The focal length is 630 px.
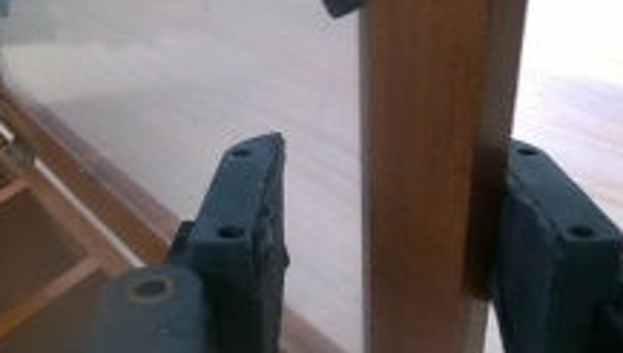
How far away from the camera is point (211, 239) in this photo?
72mm

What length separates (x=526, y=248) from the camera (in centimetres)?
7.7

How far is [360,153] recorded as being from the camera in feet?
0.29

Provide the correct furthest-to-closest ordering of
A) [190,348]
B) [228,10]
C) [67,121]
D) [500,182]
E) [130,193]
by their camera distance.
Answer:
1. [67,121]
2. [130,193]
3. [228,10]
4. [500,182]
5. [190,348]

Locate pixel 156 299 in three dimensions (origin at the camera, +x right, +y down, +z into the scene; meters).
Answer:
(-0.016, 0.013, 0.066)

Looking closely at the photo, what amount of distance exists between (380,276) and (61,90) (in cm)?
16.4

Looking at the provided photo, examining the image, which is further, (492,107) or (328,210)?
(328,210)

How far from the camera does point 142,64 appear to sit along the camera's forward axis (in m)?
0.16

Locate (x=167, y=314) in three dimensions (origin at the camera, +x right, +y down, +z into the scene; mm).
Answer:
(-14, 14, 64)

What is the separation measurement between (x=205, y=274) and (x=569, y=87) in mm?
277

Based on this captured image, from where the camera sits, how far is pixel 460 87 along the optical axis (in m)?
0.07

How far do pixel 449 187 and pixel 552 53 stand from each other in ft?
0.93

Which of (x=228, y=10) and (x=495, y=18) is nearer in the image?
(x=495, y=18)

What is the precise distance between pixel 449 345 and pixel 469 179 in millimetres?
27

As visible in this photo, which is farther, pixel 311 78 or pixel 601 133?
pixel 601 133

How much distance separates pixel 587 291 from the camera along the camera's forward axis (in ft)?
0.23

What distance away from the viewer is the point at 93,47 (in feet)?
0.60

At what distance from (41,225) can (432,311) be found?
7.84 inches

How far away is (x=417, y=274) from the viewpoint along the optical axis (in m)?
0.09

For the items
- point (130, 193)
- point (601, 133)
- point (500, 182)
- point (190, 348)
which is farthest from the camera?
point (601, 133)

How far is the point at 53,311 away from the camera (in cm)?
20.2

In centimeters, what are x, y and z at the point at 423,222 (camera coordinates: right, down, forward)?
(1.5, 0.6, 8.3)

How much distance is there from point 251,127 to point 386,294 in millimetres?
40
